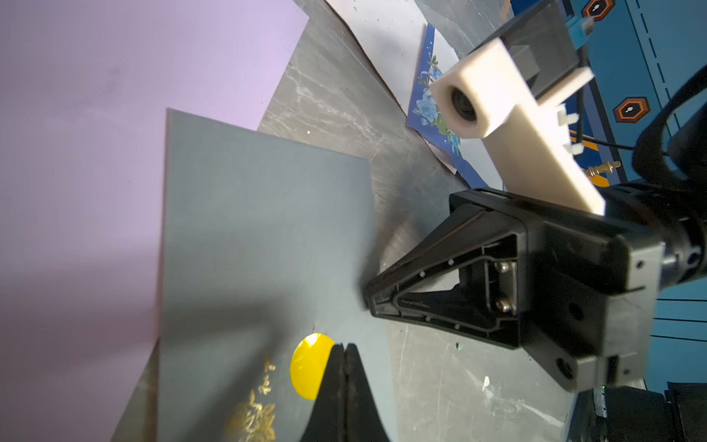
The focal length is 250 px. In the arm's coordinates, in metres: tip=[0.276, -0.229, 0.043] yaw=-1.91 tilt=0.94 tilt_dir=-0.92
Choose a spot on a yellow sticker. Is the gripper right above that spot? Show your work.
Yellow sticker: at (308, 365)
Where the gripper would land: (310, 345)
Gap right in the picture ≈ 0.000 m
Gap up in the picture ≈ -0.008 m
Picture right, in the arm's axes = (cos(yaw), sin(yaw)) = (cos(-1.91), sin(-1.91)) = (-0.333, -0.943)
Picture up, in the arm's axes = (-sin(yaw), cos(yaw)) = (0.943, -0.333)
Move = gap right * picture right + gap up * picture up = 0.000 * (-0.333, -0.943) + (-0.008) * (0.943, -0.333) = (-0.008, 0.003) m
Goal = tip + move = (0.276, -0.229) + (-0.008, 0.003) = (0.268, -0.226) m
Distance to move = sqrt((-0.008)^2 + 0.003^2) = 0.009 m
Lined up (within 0.02 m)? 0.009 < 0.02, so yes
